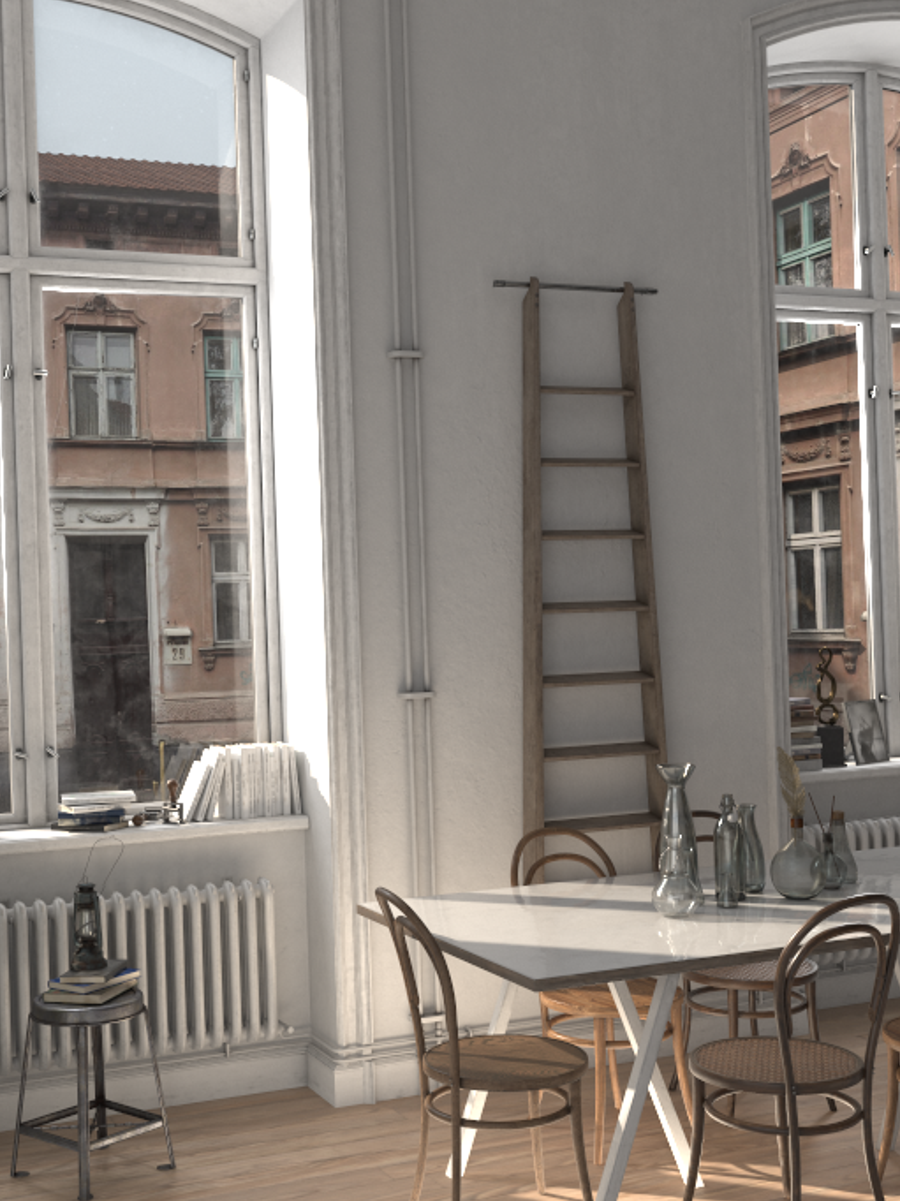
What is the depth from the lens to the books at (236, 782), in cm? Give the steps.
Edges: (241, 745), (236, 819)
Physical size across the view ≈ 25.7 cm
Size in the image = √((241 - 236)² + (819 - 745)²) = 74 px
Focal length ≈ 1560 px
Depth = focal length × physical size / size in the image = 1560 × 25.7 / 74 = 541.8 cm
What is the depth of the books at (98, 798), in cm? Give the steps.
Edges: (61, 798), (136, 797)
Physical size across the view ≈ 25.5 cm
Size in the image = √((136 - 61)² + (798 - 797)²) = 75 px
Depth = focal length × physical size / size in the image = 1560 × 25.5 / 75 = 530.4 cm
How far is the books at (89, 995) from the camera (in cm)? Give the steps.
Edges: (42, 993), (128, 991)
Physical size across the view ≈ 25.9 cm
Size in the image = √((128 - 42)² + (993 - 991)²) = 86 px
Depth = focal length × physical size / size in the image = 1560 × 25.9 / 86 = 469.8 cm
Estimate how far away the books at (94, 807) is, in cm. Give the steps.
Edges: (59, 809), (130, 805)
Physical size across the view ≈ 24.0 cm
Size in the image = √((130 - 59)² + (809 - 805)²) = 71 px
Depth = focal length × physical size / size in the image = 1560 × 24.0 / 71 = 527.3 cm
